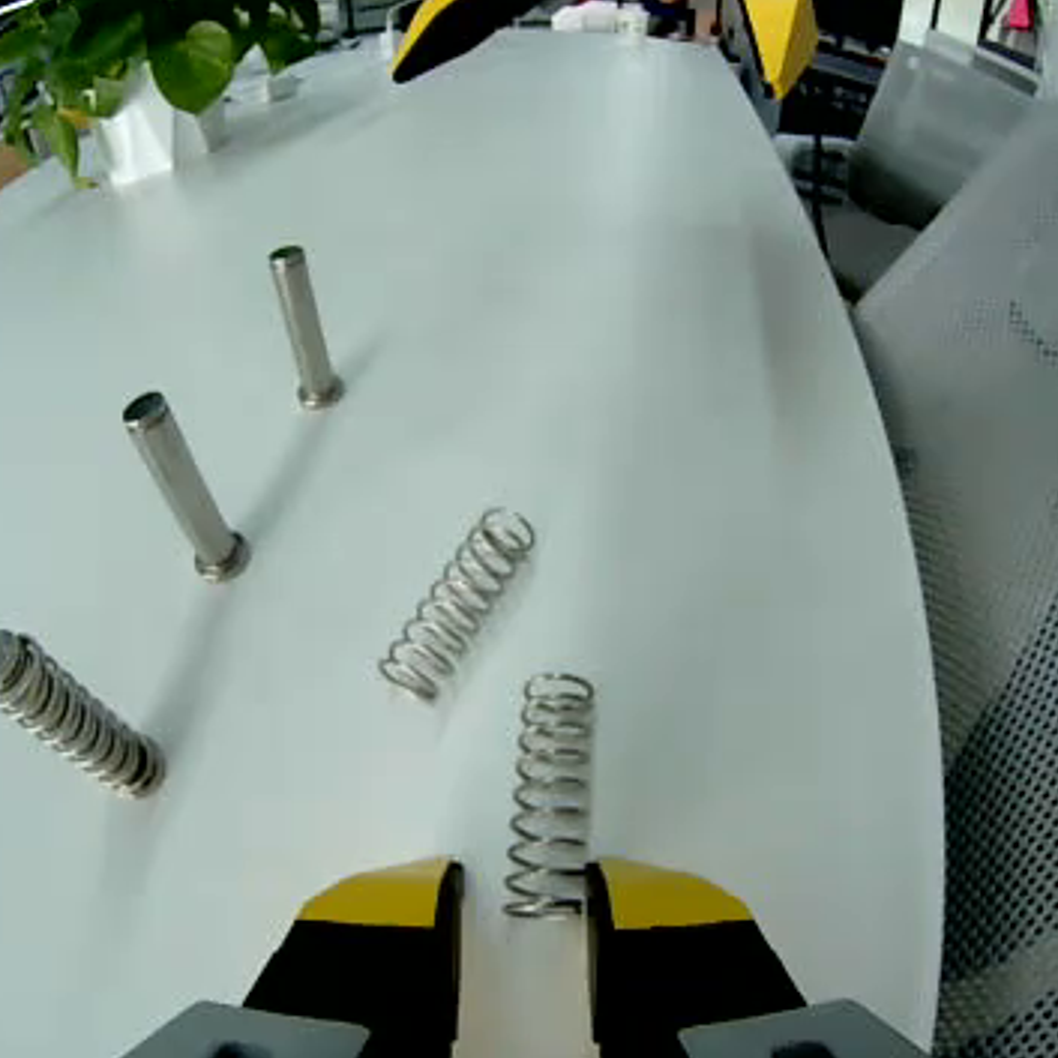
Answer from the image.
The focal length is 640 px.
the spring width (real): 17 mm.
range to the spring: 133 mm.
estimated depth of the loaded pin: 105 mm.
